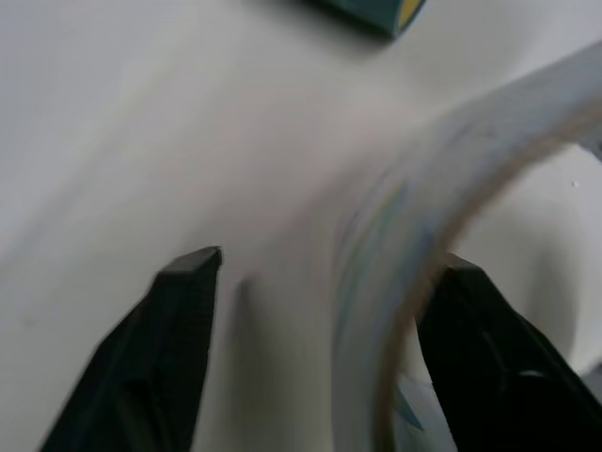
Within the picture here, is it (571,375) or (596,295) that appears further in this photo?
(596,295)

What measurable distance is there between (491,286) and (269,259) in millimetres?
63

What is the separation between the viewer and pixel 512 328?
6.5cm

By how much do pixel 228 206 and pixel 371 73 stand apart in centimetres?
7.8

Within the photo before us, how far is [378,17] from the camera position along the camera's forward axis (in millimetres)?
136

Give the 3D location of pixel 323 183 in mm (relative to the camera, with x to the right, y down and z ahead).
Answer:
(9, -14, 127)

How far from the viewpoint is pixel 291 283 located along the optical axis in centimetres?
11.3

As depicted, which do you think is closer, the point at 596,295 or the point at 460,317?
the point at 460,317

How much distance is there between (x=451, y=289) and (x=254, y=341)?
0.06m

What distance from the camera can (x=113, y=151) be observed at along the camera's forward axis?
12.9cm

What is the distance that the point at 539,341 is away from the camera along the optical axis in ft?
0.21

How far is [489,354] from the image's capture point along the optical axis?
0.203ft

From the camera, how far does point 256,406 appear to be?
95 mm

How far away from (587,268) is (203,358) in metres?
0.12

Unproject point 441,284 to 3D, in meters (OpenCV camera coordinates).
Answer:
(0.030, 0.013, 0.077)

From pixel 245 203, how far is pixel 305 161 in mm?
26

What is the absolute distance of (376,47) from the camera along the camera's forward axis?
15.0 cm

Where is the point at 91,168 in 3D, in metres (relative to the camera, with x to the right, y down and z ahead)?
(-0.070, -0.019, 0.127)

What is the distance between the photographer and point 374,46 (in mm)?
150

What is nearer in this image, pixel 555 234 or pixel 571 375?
pixel 571 375
